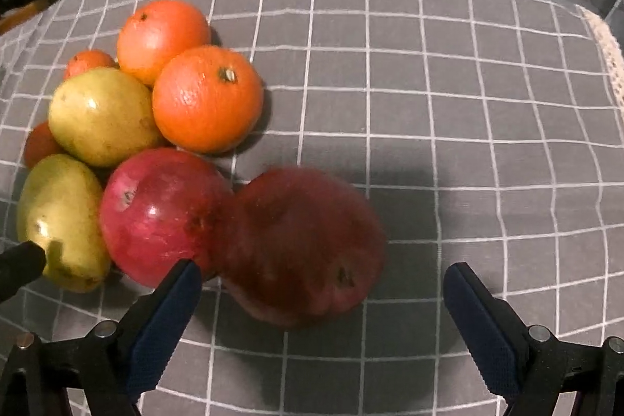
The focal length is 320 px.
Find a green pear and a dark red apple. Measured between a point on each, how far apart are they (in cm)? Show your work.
Green pear: at (59, 202), depth ≈ 12.1 cm
Dark red apple: at (301, 242), depth ≈ 10.1 cm
Offset in the image plane ≈ 12.5 cm
Depth offset = 12.1 − 10.1 = 2.0 cm
Distance = √(offset in the image plane² + depth offset²) = √(12.5² + 2.0²) = 12.7 cm
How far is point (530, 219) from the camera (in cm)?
16.1
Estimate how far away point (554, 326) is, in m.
0.138
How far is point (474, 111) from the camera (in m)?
0.190
